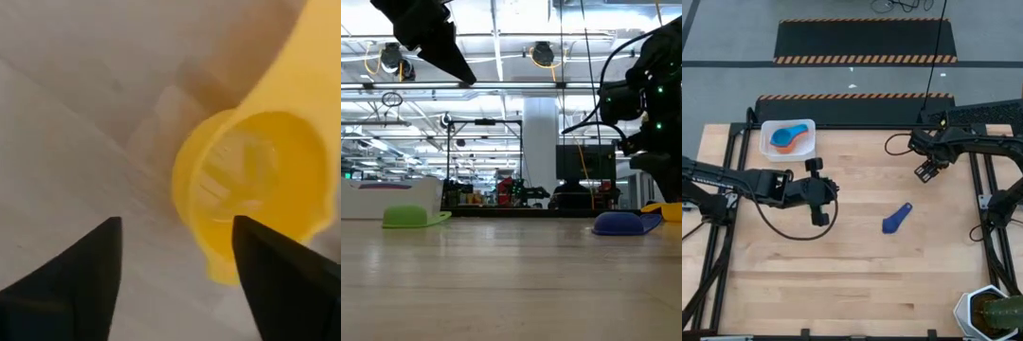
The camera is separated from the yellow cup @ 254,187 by fourteen centimetres.
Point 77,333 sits six centimetres from the camera.
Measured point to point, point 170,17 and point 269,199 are eight centimetres apart.
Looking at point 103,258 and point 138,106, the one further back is point 138,106.
